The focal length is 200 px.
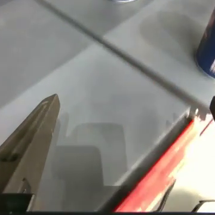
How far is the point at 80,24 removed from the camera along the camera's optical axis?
0.848 feet

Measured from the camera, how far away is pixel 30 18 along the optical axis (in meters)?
0.270

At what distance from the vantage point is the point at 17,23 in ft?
0.872

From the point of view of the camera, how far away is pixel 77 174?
0.161 m

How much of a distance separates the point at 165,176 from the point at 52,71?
0.158 meters

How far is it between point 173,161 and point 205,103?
0.217 ft

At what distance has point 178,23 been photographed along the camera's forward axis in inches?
9.84

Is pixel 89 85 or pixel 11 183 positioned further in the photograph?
pixel 89 85

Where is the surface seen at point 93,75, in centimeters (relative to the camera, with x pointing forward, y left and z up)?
(21.6, 1.4, 3.5)

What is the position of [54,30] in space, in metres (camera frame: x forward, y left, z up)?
(0.256, 0.066, 0.097)

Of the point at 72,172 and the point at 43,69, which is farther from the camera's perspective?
the point at 43,69

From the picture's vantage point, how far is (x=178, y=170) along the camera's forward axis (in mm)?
182

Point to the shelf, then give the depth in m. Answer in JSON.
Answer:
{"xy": [109, 89], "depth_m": 0.204}

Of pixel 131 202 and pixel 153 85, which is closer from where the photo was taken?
pixel 131 202

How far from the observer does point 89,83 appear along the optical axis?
210 mm

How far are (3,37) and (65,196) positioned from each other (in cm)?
20.8

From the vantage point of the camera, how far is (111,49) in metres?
0.234

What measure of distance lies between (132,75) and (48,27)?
0.131m

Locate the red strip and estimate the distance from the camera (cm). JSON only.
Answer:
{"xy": [170, 161], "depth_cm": 17.2}
